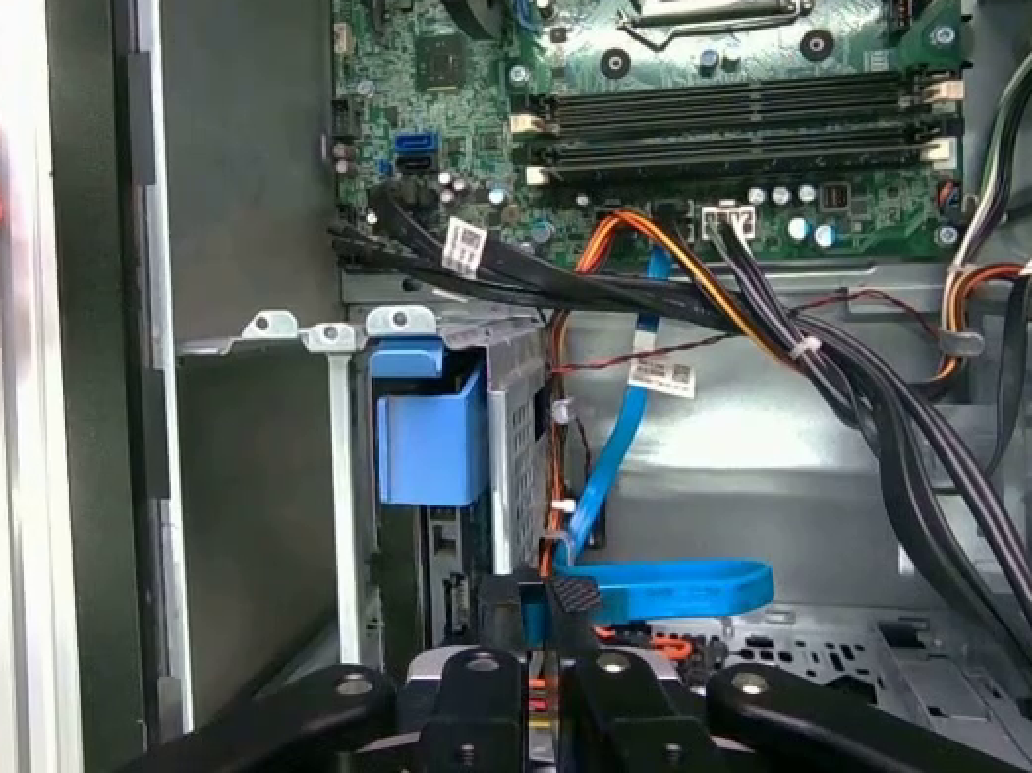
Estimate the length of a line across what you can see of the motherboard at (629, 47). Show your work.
Physical span: about 24.6 cm
Edge pixels: (335, 47), (964, 47)
Span in the image = 964 - 335 = 629 px
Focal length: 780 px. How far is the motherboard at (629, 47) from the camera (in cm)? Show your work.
Depth = focal length * physical span / span in the image = 780 * 24.6 / 629 = 30.5 cm
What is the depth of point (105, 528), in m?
0.188
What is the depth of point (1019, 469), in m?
0.245
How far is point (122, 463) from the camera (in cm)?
18.7
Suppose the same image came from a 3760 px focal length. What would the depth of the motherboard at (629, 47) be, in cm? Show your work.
Depth = focal length * physical span / span in the image = 3760 * 24.6 / 629 = 147.1 cm
